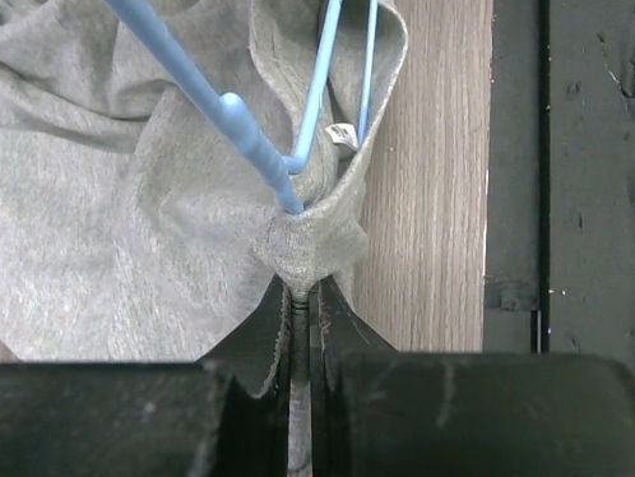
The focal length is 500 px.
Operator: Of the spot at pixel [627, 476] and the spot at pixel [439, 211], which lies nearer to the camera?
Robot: the spot at pixel [627, 476]
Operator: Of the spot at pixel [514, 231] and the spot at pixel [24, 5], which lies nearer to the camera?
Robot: the spot at pixel [514, 231]
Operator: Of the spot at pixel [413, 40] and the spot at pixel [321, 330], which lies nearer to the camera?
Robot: the spot at pixel [321, 330]
